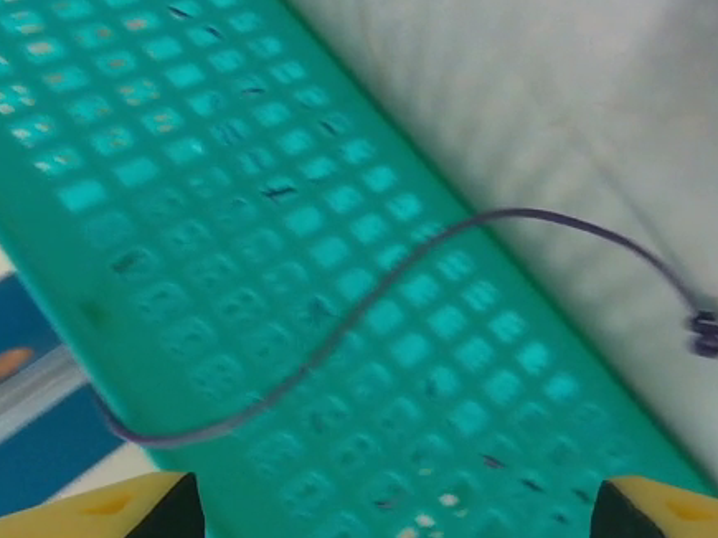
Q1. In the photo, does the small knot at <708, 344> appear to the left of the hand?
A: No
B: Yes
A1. A

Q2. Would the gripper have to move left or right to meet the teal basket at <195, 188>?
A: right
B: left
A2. B

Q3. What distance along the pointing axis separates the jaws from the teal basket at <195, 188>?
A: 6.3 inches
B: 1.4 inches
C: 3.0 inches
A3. C

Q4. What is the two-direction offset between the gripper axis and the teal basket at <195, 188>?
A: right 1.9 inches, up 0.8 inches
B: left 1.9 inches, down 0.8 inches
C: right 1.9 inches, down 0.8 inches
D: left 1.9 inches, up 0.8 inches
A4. D

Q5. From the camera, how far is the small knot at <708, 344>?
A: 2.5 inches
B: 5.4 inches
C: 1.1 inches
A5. B

